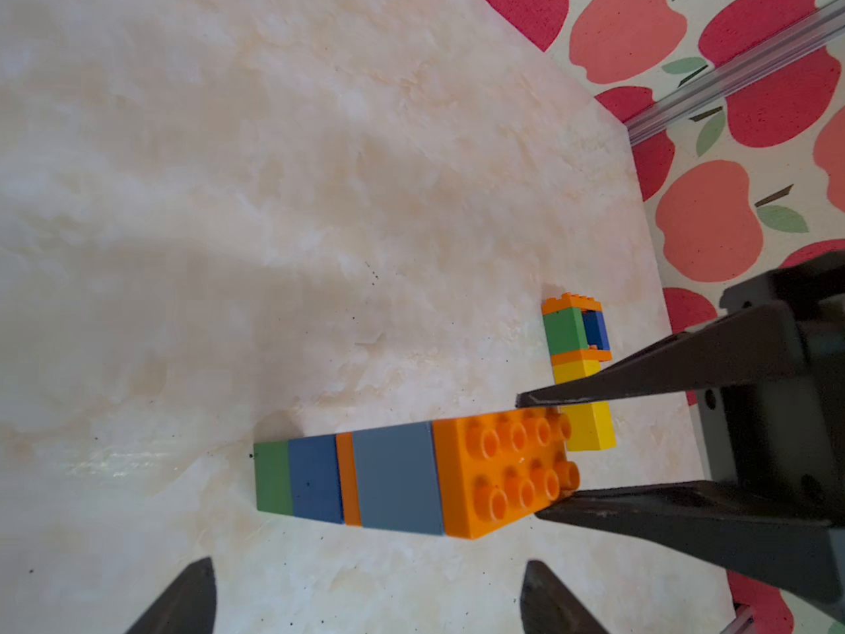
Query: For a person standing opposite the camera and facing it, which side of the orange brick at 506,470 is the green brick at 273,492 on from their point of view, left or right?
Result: right
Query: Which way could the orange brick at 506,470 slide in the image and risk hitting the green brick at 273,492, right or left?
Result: left
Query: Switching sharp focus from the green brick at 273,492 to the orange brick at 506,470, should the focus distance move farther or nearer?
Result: nearer
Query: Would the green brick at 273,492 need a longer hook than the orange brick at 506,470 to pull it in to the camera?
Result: yes
